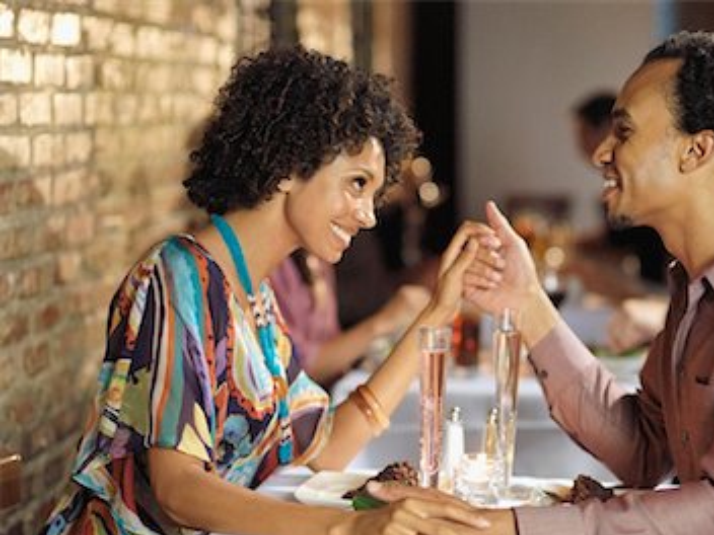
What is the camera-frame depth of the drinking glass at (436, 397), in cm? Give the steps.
Edge pixels: (436, 327), (431, 488)
Physical size across the line of sight ≈ 24.2 cm
Size in pixels = √((436 − 431)² + (488 − 327)²) = 161 px
Focal length ≈ 1650 px
Distance from the camera = focal length × physical size / size in pixels = 1650 × 24.2 / 161 = 248.0 cm
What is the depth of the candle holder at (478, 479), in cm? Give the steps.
Edge pixels: (479, 452), (479, 507)
Physical size across the line of sight ≈ 8.1 cm
Size in pixels = 507 − 452 = 55 px
Distance from the camera = focal length × physical size / size in pixels = 1650 × 8.1 / 55 = 243.0 cm
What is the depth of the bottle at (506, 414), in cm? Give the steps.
Edge pixels: (508, 310), (508, 488)
Physical size across the line of sight ≈ 28.3 cm
Size in pixels = 488 − 310 = 178 px
Distance from the camera = focal length × physical size / size in pixels = 1650 × 28.3 / 178 = 262.3 cm
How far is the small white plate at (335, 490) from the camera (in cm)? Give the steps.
Edge pixels: (292, 495), (373, 474)
Physical size across the line of sight ≈ 12.5 cm
Size in pixels = √((373 − 292)² + (495 − 474)²) = 84 px
Distance from the camera = focal length × physical size / size in pixels = 1650 × 12.5 / 84 = 245.5 cm
